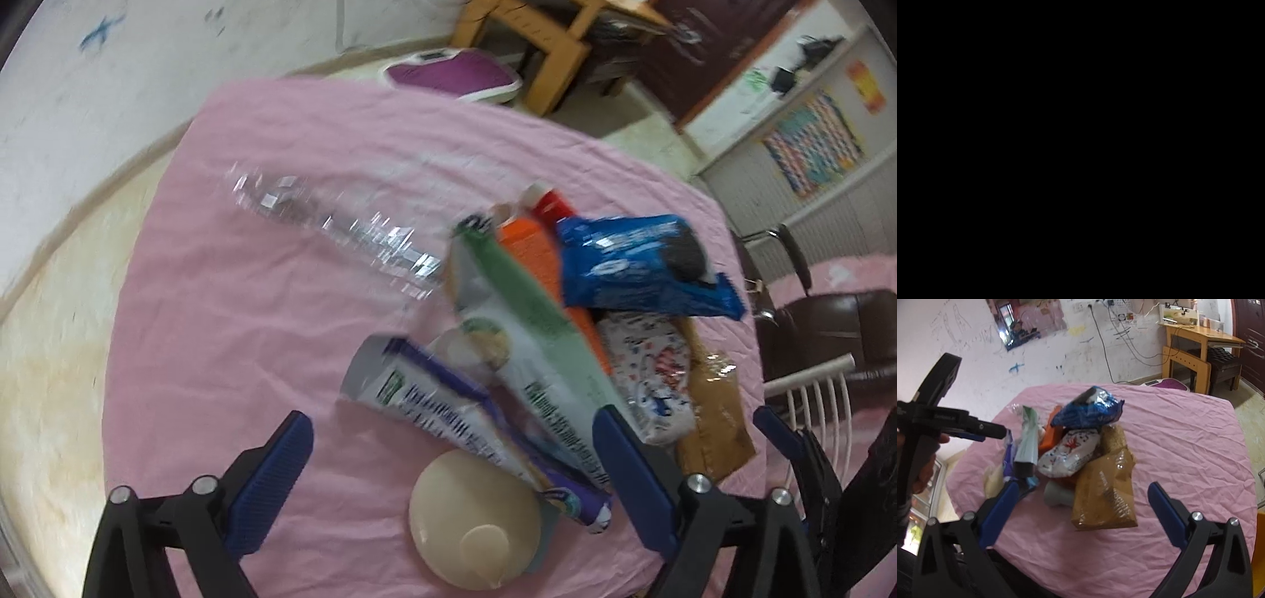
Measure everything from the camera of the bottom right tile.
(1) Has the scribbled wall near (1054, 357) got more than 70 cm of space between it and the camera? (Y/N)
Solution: Y.
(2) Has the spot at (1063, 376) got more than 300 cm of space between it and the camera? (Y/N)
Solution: N.
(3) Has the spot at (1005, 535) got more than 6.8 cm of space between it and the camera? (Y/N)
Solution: Y.
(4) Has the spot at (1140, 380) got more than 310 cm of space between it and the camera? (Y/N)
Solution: N.
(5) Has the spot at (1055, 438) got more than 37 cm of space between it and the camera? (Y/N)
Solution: N.
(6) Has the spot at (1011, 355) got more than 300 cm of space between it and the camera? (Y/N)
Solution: N.
